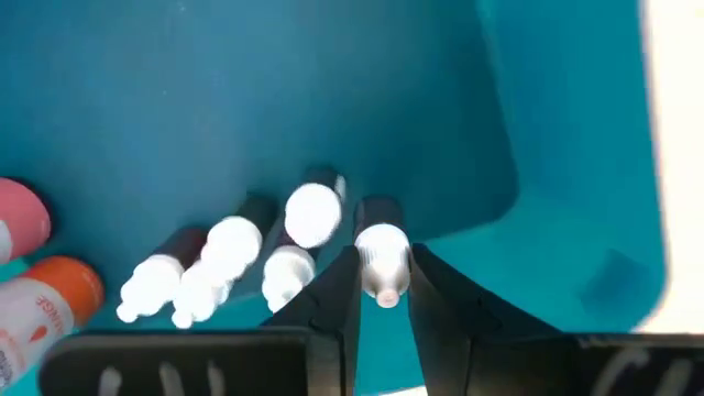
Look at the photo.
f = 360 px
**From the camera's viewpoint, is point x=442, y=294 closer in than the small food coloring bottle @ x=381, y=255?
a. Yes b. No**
a

